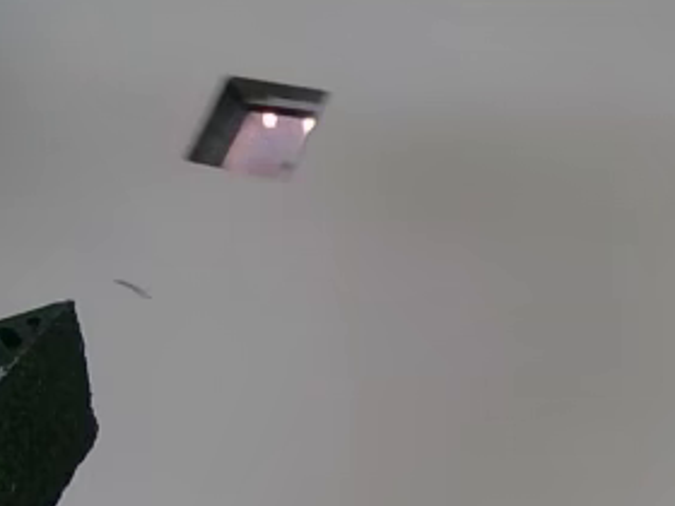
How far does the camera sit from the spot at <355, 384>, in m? I'd say 0.398m.
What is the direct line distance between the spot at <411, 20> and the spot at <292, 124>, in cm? approx 7.7cm
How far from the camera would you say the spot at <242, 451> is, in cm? About 40.5cm from the camera.
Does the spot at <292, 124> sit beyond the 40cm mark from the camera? yes
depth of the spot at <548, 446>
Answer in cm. It's roughly 35.3cm from the lens.
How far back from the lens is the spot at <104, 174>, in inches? Looks like 20.0in.
